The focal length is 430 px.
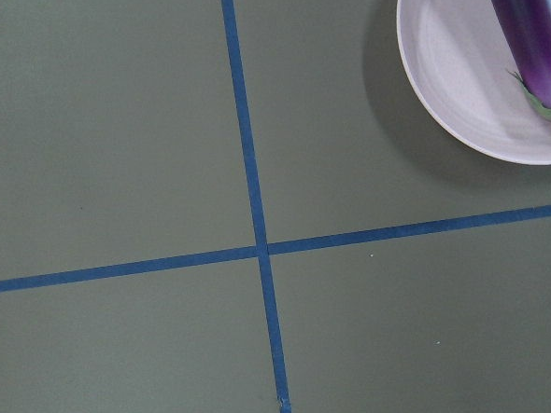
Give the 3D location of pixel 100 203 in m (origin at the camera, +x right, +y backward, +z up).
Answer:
(-0.153, -0.381, 0.002)

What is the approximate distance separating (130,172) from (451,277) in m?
0.29

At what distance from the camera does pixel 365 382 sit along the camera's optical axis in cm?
38.2

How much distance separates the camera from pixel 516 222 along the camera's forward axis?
1.228 ft

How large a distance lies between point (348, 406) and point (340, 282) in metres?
0.11

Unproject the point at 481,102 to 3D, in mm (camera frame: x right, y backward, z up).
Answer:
(173, -365, 88)

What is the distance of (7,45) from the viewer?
379 millimetres

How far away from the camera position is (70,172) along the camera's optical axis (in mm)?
381

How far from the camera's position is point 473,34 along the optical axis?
0.36 meters

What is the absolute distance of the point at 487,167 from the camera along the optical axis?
1.223 feet

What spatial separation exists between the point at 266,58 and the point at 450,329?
0.28 m

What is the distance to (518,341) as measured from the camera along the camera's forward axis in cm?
37.8

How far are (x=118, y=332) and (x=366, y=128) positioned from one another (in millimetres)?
282

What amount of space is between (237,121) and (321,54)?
9.2 centimetres

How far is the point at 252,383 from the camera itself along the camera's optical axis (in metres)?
0.38

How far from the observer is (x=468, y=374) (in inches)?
14.96

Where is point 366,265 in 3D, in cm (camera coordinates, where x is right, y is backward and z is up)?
(7.9, -37.8, -5.1)

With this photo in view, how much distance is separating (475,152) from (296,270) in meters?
0.18
